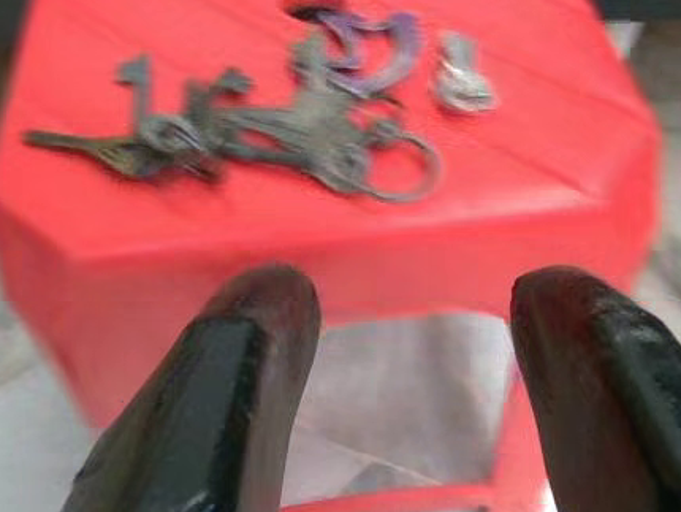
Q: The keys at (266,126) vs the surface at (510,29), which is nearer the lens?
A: the keys at (266,126)
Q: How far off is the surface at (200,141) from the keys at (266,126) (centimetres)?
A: about 2.4cm
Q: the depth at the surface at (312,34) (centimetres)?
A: about 25.9cm
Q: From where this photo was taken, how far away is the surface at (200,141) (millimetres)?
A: about 224mm
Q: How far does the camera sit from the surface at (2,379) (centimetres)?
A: about 67.8cm
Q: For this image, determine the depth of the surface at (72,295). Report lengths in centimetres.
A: about 21.5cm
